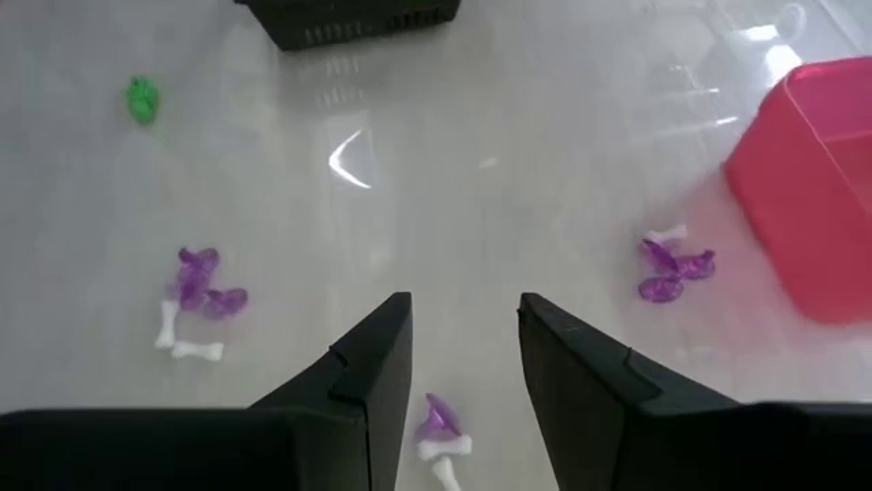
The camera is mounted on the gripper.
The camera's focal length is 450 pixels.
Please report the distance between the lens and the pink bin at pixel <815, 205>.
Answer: 8.2 in
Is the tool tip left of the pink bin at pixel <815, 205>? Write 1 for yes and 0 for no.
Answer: 1
